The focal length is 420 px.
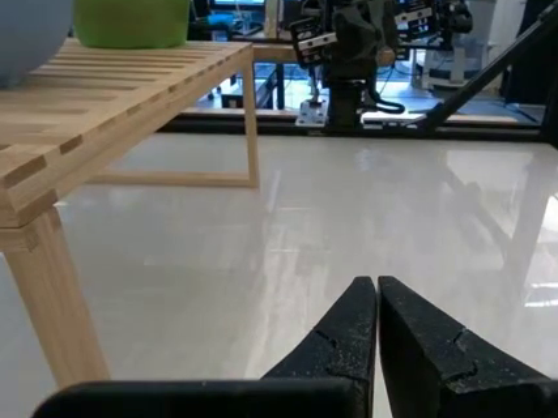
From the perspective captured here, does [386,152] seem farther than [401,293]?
Yes

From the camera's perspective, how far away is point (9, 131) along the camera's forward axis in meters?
0.19

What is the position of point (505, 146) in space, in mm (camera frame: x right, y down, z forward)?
(403, -111, 709)

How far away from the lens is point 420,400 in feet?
0.22

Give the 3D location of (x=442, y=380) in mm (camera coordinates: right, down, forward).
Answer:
(23, 24, 56)

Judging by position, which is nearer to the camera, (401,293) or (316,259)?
(401,293)

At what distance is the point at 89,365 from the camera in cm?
18.9

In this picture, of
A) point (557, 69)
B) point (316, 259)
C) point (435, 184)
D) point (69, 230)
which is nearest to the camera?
point (316, 259)

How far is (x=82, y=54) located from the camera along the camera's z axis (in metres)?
0.40

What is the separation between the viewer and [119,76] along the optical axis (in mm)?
306

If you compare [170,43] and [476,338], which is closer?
[476,338]

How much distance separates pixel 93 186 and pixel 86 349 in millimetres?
438

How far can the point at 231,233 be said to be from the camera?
1.520 ft

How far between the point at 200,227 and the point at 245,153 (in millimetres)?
244

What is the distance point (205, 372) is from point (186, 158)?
423 mm

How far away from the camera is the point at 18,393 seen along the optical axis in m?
0.29

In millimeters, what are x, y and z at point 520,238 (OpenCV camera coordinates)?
(267, 32, 434)

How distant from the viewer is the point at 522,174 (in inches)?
23.42

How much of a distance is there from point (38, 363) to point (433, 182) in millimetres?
487

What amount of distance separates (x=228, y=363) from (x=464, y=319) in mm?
190

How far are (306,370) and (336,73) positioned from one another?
26.97 inches

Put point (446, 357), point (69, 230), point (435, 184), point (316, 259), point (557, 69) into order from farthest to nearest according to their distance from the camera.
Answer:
1. point (557, 69)
2. point (435, 184)
3. point (69, 230)
4. point (316, 259)
5. point (446, 357)

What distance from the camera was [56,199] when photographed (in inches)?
6.71
